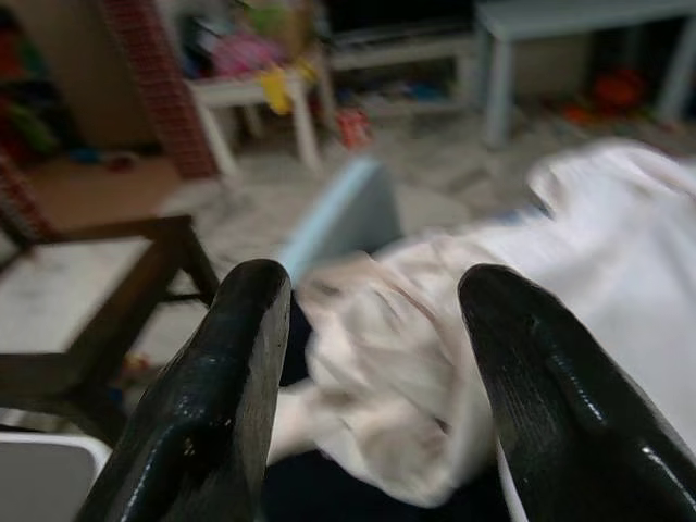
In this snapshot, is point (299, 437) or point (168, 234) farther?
point (168, 234)

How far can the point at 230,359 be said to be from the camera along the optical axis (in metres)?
0.061

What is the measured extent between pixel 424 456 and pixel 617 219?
0.188m

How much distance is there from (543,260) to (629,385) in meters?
0.230

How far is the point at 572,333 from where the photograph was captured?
68 millimetres

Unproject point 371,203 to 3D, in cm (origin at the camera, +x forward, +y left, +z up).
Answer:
(47.5, -2.1, 6.2)

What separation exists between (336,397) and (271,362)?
176mm

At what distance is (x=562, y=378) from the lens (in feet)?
0.204

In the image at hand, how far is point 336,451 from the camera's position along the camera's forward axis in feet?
0.753

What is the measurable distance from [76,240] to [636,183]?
3.142 ft

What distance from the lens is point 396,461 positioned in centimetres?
22.7

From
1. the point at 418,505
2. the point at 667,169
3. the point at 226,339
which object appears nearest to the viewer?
the point at 226,339

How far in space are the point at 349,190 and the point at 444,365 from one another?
238 millimetres

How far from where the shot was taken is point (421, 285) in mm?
341

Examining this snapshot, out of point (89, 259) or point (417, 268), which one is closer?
point (417, 268)

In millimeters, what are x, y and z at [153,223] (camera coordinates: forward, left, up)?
(883, 397, 77)

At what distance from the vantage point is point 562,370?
63 millimetres

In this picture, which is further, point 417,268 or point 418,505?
point 417,268

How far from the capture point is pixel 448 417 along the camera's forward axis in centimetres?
23.8

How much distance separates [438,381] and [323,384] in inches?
2.55

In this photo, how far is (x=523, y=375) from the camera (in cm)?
7.2

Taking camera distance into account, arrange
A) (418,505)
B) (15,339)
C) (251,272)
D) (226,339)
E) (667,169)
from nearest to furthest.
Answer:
(226,339) → (251,272) → (418,505) → (667,169) → (15,339)

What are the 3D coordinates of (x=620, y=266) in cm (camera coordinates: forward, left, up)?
(23.9, -14.6, -0.3)
